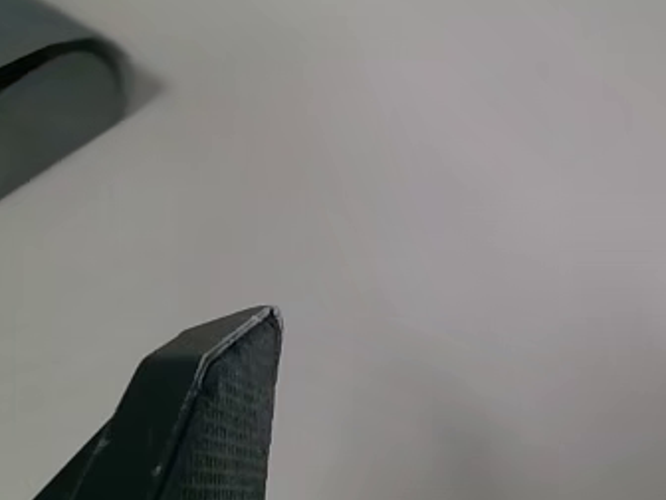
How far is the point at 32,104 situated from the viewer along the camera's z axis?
0.23 metres

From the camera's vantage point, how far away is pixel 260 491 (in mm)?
89

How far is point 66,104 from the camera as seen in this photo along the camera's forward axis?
23.5 cm

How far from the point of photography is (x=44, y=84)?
0.23m

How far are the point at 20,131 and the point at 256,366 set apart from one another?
0.16 metres

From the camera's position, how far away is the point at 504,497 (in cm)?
14.6

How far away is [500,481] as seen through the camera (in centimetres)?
14.8

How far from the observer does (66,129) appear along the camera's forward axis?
0.24 m

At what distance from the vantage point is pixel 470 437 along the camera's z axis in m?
0.16

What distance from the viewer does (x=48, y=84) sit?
0.23 m

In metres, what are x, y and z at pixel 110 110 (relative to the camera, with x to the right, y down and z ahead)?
(-0.066, -0.042, 0.247)

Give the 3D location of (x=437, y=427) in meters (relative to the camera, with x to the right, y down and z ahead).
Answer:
(0.022, 0.036, 0.158)

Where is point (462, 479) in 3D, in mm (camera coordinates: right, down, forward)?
(25, 45, 150)

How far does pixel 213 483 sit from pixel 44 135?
7.14 inches
